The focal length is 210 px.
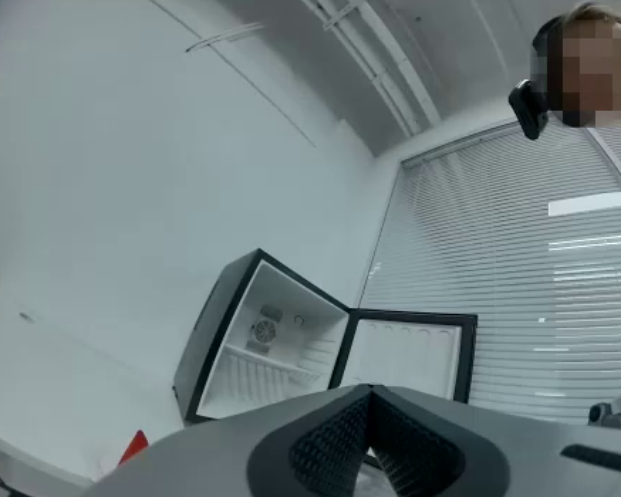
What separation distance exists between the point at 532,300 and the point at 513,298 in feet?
0.184

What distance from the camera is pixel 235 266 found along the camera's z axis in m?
0.707

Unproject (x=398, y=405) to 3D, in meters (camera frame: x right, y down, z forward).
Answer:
(0.034, 0.065, 0.069)

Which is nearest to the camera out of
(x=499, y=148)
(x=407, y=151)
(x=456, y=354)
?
(x=456, y=354)

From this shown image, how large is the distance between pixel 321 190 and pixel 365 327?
866 mm

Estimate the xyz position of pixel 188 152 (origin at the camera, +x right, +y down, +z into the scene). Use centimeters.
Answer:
(-52.7, -40.8, 88.2)

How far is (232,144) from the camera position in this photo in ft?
3.308

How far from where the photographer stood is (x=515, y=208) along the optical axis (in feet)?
1.941

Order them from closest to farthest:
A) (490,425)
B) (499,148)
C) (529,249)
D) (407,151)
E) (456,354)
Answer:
1. (490,425)
2. (456,354)
3. (529,249)
4. (499,148)
5. (407,151)

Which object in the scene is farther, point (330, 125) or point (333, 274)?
point (330, 125)

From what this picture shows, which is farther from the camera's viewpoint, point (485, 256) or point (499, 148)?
point (499, 148)

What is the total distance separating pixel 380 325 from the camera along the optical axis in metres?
0.631

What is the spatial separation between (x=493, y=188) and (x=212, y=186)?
1.207 meters

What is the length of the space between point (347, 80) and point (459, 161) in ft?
4.166

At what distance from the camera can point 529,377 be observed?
0.294 m

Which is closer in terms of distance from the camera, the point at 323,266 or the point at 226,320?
the point at 226,320

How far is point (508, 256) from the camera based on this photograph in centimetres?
52.2

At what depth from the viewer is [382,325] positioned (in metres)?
0.622

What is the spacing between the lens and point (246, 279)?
22.16 inches

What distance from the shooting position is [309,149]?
1.288 meters

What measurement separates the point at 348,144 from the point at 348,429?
1.714 metres

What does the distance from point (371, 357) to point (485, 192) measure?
847mm

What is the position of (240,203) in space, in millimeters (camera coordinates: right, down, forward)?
(-309, -199, 975)
